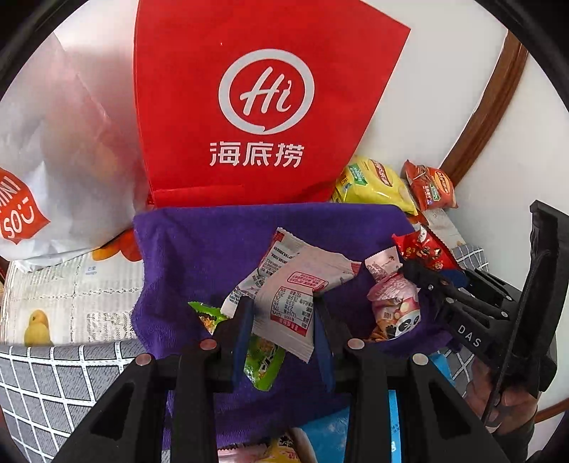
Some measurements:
How far is the spot at (x=287, y=131) from me, looking through this camera?
A: 9.7 cm
B: 5.0 cm
C: 2.6 cm
D: 18.8 cm
D

Which sits further from the lens, the red packet @ (x=423, y=249) or the white snack packet @ (x=288, y=302)?
A: the white snack packet
B: the red packet
B

i need the depth for the spot at (x=309, y=280)
A: 11.8 cm
B: 22.0 cm
C: 41.0 cm
A

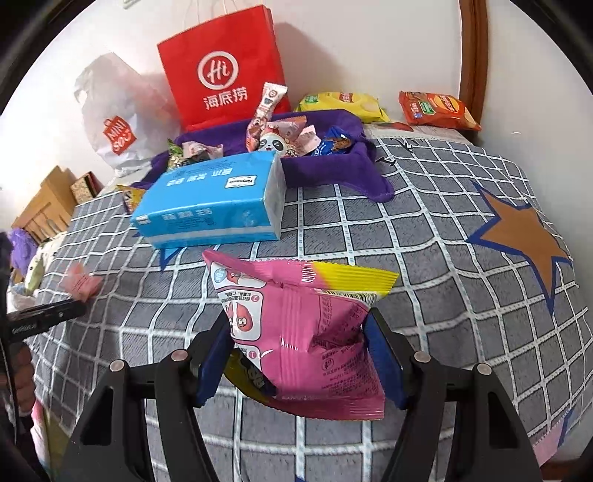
How far is the spot at (x=464, y=334) from me, looking through this camera?
A: 24.9 cm
B: 5.8 cm
C: 2.8 cm
D: 12.1 cm
D

Which sits further from the lens, the spot at (x=264, y=385) or the spot at (x=284, y=438)?
A: the spot at (x=264, y=385)
B: the spot at (x=284, y=438)
B

i need the depth for the red paper bag @ (x=222, y=67)
A: 15.6 cm
B: 30.6 cm
C: 21.8 cm
D: 42.8 cm
B

